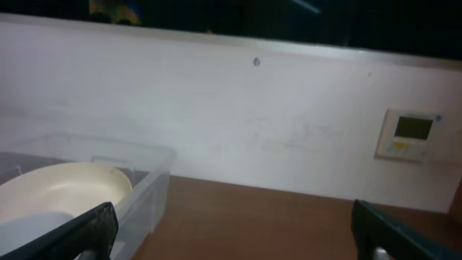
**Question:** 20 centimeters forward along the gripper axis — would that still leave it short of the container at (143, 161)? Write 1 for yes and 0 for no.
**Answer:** 1

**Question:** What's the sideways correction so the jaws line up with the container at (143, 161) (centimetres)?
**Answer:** 17.7 left

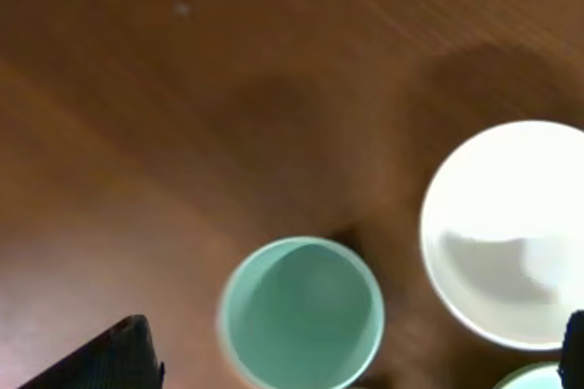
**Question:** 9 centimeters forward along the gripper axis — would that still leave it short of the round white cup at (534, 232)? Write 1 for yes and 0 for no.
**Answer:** 1

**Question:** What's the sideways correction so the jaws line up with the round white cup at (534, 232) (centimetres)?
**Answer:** 10.3 right

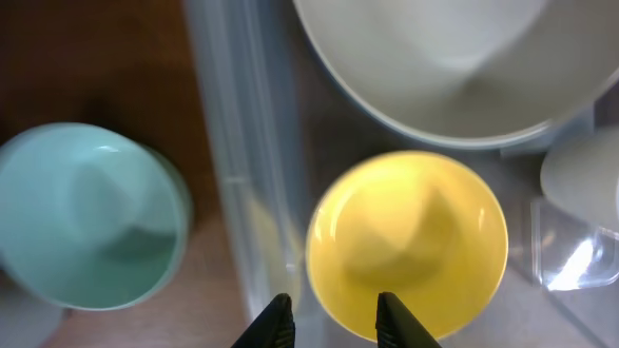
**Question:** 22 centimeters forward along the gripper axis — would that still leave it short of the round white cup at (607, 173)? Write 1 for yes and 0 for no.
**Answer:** 0

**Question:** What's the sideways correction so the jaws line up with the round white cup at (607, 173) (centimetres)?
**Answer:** 14.6 right

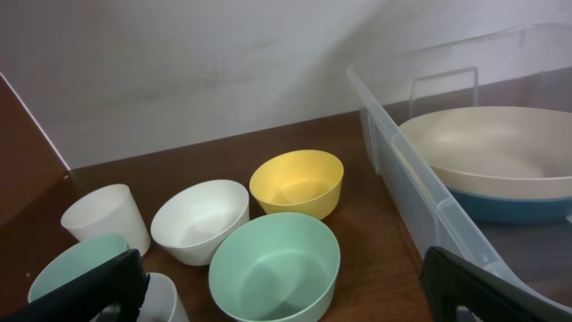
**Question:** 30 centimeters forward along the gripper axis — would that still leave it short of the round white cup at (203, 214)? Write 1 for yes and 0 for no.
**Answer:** 0

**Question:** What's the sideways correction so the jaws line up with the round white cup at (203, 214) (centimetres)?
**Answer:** 11.3 left

